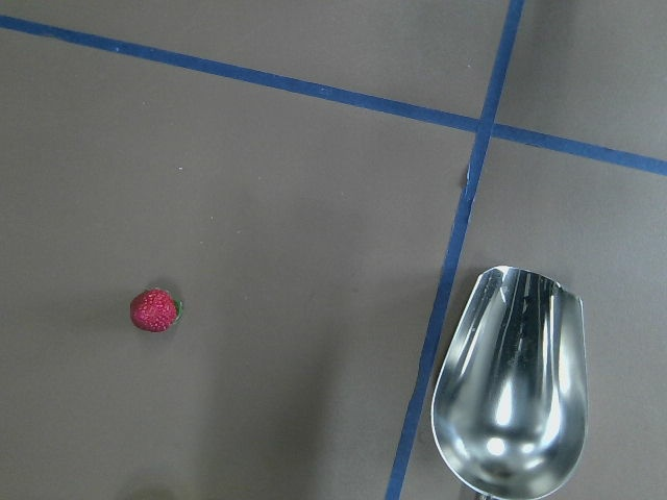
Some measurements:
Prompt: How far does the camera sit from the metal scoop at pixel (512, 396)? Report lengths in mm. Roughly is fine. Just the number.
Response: 327

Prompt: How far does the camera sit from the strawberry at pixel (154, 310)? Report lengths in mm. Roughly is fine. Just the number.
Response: 341

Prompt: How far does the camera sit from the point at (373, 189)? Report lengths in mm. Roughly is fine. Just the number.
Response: 357

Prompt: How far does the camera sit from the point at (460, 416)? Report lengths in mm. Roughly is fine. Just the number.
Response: 330

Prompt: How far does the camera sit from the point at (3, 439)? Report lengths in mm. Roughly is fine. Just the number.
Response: 371

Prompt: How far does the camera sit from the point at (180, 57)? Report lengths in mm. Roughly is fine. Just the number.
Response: 371

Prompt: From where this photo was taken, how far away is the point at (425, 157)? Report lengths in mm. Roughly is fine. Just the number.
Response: 355

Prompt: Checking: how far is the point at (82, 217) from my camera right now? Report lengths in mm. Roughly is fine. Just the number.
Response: 373

